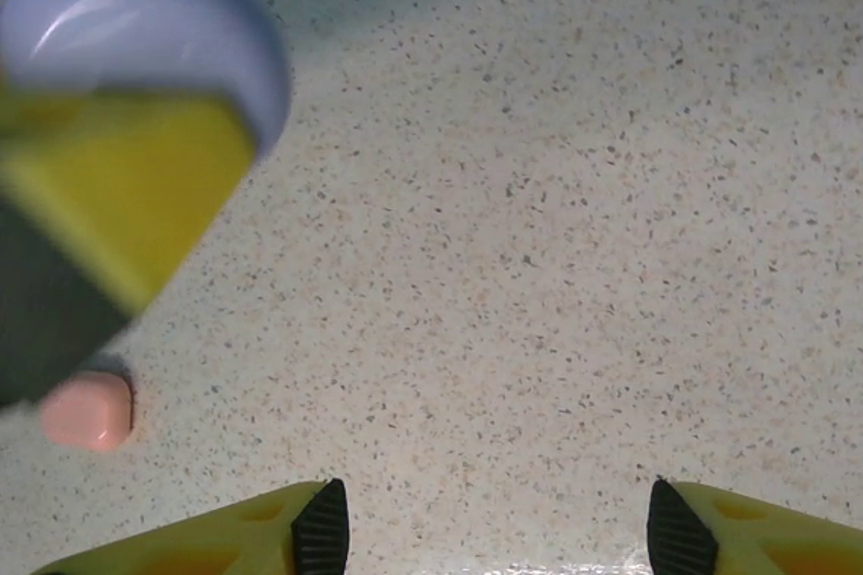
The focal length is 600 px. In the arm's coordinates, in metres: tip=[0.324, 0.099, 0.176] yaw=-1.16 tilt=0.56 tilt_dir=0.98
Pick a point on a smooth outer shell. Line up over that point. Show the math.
Smooth outer shell: at (106, 8)
Going straight down, the gripper lands at: (622, 375)
Gap right in the image: about -0.066 m
Gap up in the image: about 0.084 m
Image right, in the arm's axes = (cos(yaw), sin(yaw)) = (cos(-1.16), sin(-1.16)) = (0.399, -0.917)
Image up, in the arm's axes = (-sin(yaw), cos(yaw)) = (0.917, 0.399)
Move = gap right * image right + gap up * image up = -0.066 * (0.399, -0.917) + 0.084 * (0.917, 0.399) = (0.051, 0.094) m
New position = tip + move = (0.324, 0.099) + (0.051, 0.094) = (0.375, 0.193) m
Distance to move = sqrt(0.051^2 + 0.094^2) = 0.107 m
Already lined up (within 0.02 m)? 0.107 >= 0.02, so no
